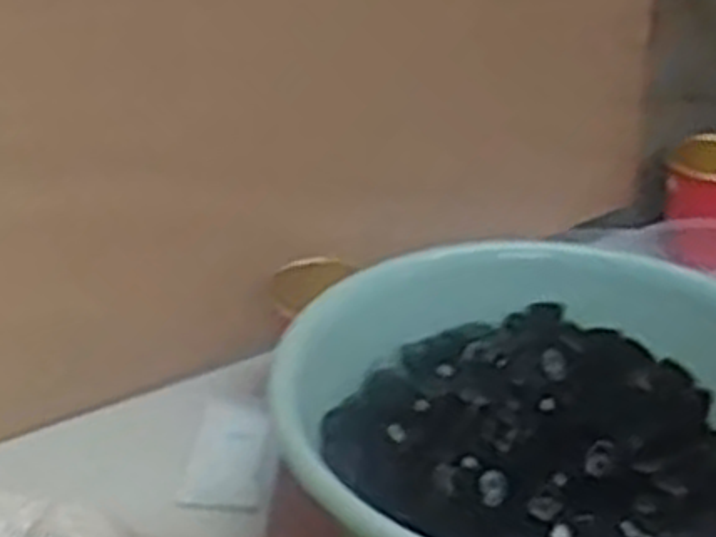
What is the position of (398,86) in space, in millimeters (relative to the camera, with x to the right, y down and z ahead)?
(28, -130, 903)

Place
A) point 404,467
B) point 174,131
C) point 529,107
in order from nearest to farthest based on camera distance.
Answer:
point 404,467 → point 174,131 → point 529,107

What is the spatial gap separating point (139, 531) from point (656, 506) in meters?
0.286

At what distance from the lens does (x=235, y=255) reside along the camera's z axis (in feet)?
2.704

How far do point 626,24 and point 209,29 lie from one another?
0.314 m

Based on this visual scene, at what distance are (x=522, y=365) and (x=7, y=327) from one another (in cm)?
31.3

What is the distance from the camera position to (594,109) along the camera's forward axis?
958 millimetres

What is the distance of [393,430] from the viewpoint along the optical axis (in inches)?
28.02

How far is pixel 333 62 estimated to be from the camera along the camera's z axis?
2.859ft

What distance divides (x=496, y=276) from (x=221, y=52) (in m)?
0.223

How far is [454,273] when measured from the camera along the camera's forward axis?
782 millimetres

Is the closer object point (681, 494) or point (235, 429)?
point (681, 494)

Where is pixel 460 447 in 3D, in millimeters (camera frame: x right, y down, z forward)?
(57, 101, 712)

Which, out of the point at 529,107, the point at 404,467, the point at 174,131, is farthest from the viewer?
the point at 529,107

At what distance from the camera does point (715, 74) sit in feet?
3.193

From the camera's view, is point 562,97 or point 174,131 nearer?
point 174,131

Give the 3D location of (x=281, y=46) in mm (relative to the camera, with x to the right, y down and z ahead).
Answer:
(-51, -148, 839)

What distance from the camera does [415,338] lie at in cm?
77.8

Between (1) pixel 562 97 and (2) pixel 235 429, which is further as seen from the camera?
(1) pixel 562 97

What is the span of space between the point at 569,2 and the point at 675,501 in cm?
36.3

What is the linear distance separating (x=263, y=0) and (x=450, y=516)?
1.132 ft

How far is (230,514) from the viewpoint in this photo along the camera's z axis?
73.9 centimetres

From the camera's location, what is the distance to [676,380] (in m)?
0.774
